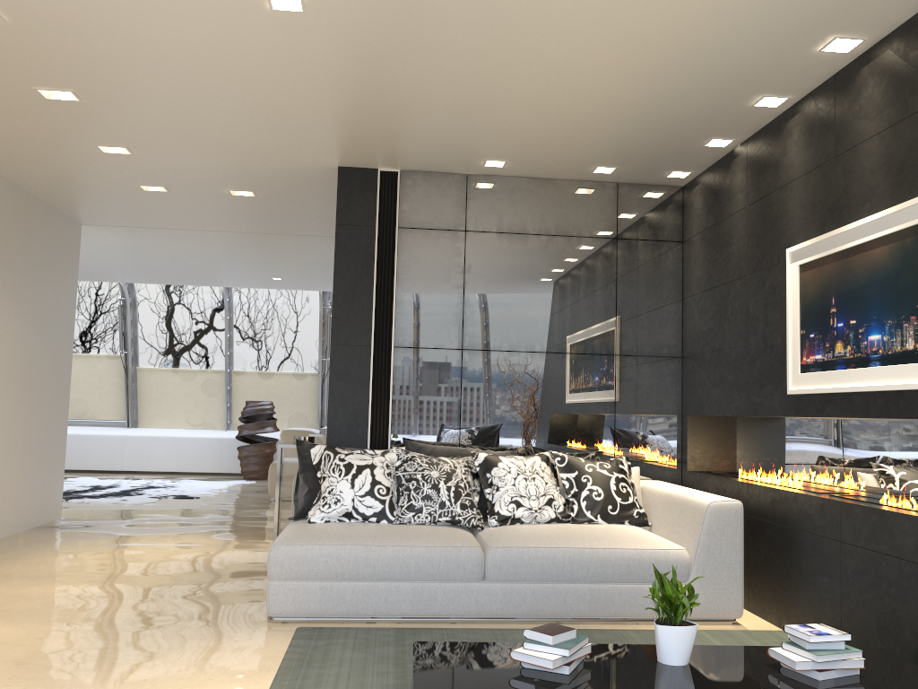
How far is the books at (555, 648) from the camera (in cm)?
301.3
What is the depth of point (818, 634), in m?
3.04
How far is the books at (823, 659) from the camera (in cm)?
303.6
